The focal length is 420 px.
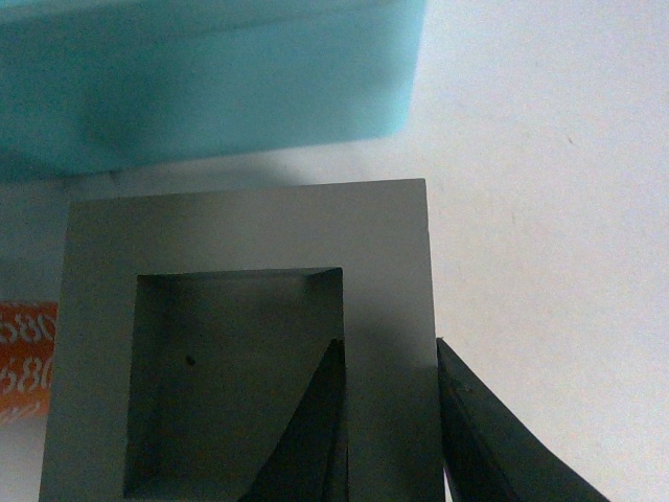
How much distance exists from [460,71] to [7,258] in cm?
25.1

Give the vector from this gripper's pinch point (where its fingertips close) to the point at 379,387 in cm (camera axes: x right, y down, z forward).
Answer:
(0.1, 0.5, -1.5)

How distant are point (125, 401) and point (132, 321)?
0.058ft

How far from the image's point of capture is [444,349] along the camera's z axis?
9.2cm

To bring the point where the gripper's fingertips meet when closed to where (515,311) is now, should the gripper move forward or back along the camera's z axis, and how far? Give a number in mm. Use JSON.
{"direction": "forward", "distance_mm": 73}

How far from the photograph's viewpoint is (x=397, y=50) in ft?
0.398

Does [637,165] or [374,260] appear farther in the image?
[637,165]

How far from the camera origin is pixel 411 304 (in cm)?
8.9

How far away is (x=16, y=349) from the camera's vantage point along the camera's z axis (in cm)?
14.0

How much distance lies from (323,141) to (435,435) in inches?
5.59

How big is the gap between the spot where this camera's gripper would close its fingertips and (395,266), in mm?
23

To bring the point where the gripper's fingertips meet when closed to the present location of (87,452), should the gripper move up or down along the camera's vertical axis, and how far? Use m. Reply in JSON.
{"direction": "down", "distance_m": 0.021}

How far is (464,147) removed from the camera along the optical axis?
0.616 ft

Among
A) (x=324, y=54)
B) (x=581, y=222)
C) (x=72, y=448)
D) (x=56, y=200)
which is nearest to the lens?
(x=72, y=448)

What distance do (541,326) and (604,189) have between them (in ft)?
0.212

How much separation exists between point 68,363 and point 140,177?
0.138 meters

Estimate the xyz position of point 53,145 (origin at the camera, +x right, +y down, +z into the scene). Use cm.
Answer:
(-11.8, -4.6, 17.3)

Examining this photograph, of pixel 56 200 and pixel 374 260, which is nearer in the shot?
pixel 374 260

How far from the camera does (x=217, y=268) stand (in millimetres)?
96

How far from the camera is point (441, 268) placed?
0.593ft

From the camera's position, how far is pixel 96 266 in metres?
0.099

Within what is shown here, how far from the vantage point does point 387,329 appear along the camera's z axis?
0.088 meters

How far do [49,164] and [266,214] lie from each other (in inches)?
6.28

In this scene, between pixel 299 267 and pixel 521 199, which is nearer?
pixel 299 267

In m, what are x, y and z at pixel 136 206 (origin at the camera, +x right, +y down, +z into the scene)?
(-0.048, -0.012, 0.100)

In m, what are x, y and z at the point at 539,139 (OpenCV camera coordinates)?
(0.091, -0.052, 0.183)

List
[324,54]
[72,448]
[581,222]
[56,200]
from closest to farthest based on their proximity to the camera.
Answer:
[72,448], [324,54], [581,222], [56,200]
